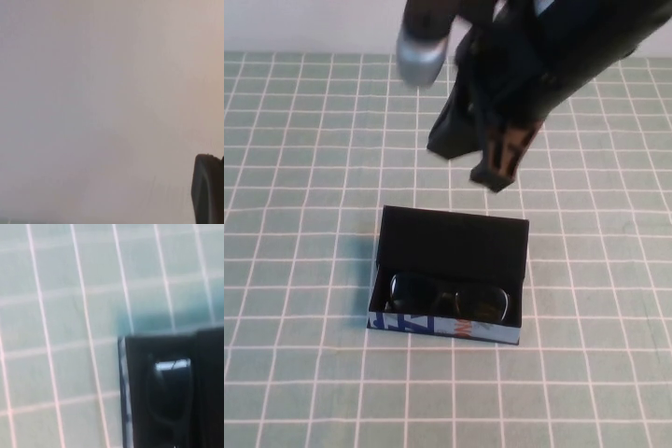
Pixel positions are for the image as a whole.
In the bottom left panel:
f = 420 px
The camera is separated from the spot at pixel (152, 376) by 14.4 in.
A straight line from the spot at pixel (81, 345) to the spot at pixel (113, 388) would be 2.0 in long.
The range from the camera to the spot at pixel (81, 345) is 16.1 in.
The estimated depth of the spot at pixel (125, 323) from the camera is 16.6 in.
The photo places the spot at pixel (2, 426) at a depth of 15.1 in.
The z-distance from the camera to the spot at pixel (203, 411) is 14.2 in.
